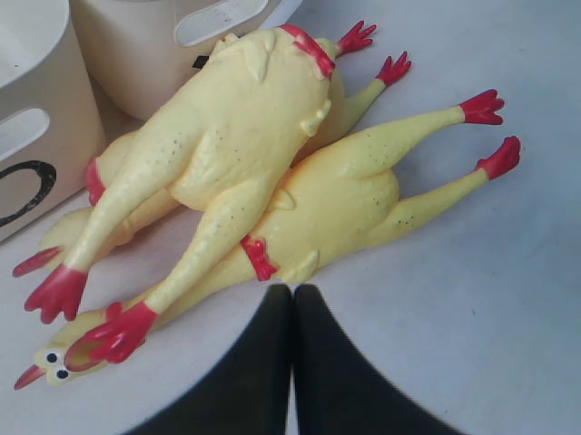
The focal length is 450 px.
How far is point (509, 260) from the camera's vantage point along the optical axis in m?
0.374

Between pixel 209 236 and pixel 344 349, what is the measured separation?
18.4cm

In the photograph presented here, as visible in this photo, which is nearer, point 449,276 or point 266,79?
point 266,79

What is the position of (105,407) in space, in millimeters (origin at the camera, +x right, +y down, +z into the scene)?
(-118, 136, 292)

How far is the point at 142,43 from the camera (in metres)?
0.292

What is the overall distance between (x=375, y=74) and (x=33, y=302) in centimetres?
35.1

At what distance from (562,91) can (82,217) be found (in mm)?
468

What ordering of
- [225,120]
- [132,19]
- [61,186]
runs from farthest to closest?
[61,186] → [132,19] → [225,120]

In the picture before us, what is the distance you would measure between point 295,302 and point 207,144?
16.1 centimetres

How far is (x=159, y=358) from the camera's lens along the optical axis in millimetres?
308

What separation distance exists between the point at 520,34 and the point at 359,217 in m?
0.340

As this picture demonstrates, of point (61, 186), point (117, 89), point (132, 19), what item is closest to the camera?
point (132, 19)

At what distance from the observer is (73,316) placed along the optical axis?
9.66 inches

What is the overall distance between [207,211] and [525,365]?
0.870 feet

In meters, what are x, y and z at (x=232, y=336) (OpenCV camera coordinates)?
(-0.040, 0.100, 0.320)

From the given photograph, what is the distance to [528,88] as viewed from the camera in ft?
1.517

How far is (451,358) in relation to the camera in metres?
0.334

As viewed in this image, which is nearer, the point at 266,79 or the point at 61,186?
the point at 266,79

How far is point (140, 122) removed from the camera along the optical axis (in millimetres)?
386

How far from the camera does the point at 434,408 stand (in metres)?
0.318

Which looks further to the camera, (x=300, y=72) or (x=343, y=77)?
(x=343, y=77)

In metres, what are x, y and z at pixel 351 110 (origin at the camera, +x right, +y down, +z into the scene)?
(0.056, -0.078, 0.403)

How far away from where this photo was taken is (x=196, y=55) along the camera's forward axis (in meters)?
0.326
